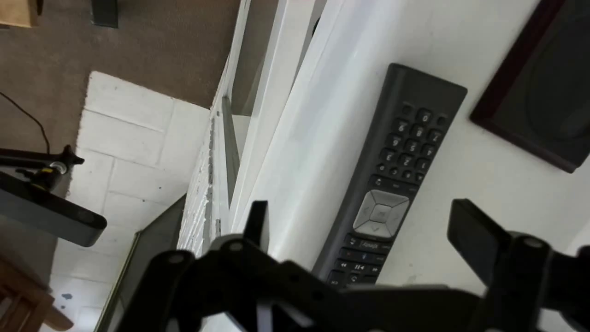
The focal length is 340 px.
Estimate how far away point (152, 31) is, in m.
1.269
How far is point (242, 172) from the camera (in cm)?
40.6
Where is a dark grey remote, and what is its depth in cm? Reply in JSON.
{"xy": [421, 99], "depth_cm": 20.4}
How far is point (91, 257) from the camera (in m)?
1.586
